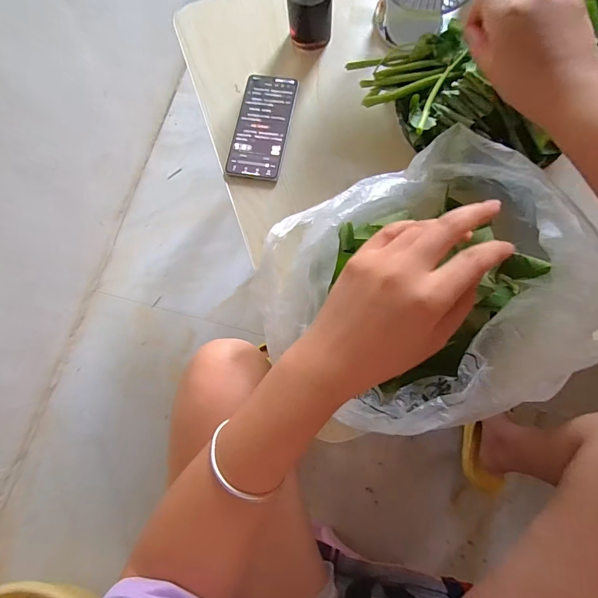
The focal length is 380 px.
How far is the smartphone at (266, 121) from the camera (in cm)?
52.9
